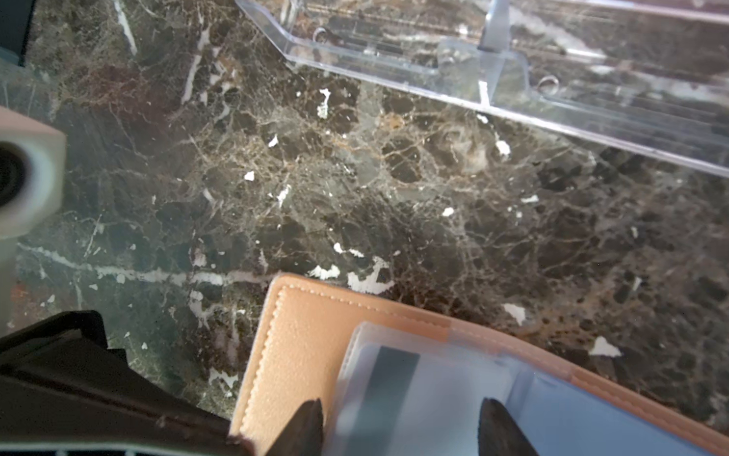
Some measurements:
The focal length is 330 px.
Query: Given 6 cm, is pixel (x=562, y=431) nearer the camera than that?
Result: No
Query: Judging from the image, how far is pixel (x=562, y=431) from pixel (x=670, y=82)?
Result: Around 10.3 cm
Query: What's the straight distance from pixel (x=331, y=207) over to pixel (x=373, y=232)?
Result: Around 2.3 cm
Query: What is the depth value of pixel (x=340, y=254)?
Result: Around 14.4 cm
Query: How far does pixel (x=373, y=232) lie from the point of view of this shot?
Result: Around 13.7 cm
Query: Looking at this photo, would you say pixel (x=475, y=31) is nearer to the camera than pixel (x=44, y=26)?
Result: Yes
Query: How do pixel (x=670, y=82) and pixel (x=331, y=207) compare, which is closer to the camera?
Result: Pixel (x=670, y=82)
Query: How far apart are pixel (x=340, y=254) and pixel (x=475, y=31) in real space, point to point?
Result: Around 9.8 cm
